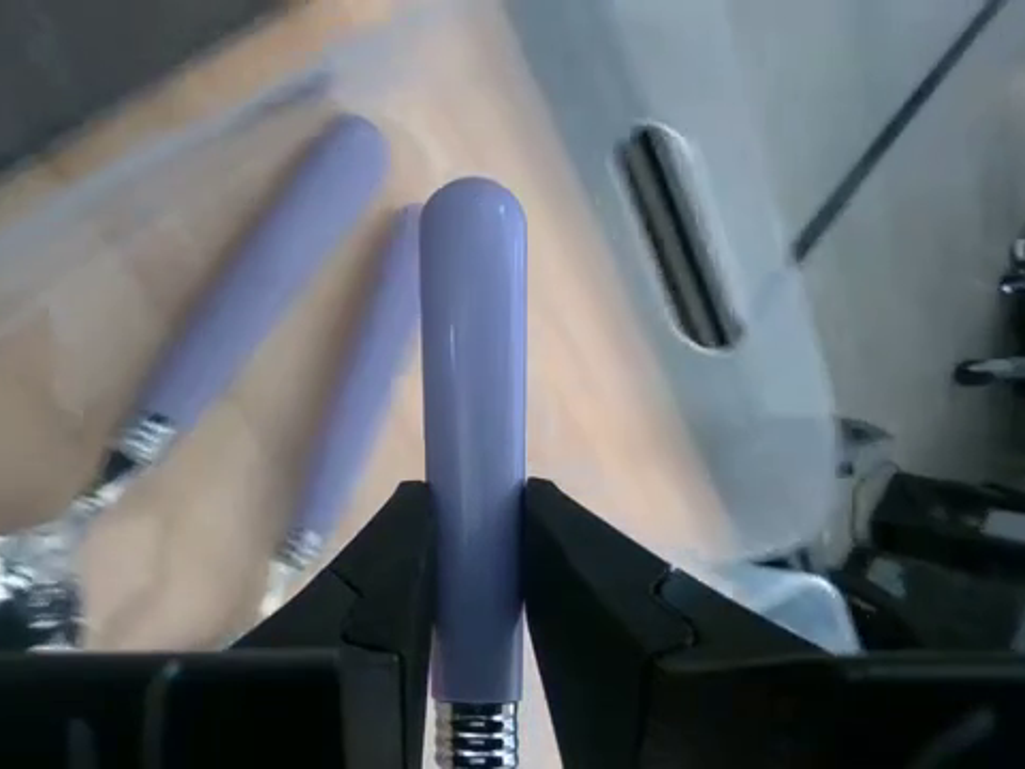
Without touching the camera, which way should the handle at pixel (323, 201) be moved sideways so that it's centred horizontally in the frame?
right
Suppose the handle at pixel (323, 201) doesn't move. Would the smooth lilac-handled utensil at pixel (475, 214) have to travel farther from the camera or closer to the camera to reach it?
farther
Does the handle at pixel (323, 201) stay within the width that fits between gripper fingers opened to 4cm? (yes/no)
yes
